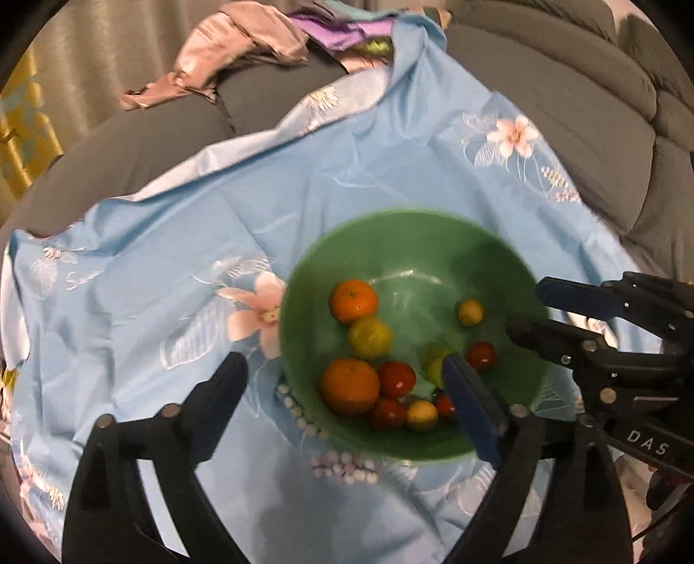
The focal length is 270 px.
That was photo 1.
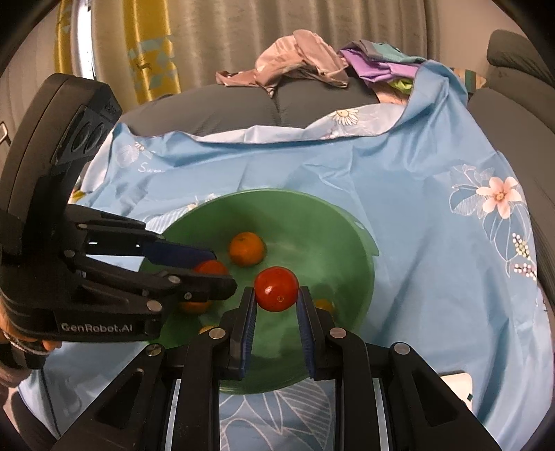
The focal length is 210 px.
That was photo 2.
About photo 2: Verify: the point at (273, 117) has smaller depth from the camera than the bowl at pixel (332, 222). no
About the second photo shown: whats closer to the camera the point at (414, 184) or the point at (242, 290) point at (242, 290)
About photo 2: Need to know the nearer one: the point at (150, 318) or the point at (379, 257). point at (150, 318)
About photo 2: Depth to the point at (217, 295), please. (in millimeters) 133
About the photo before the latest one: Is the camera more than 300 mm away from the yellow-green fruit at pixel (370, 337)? no
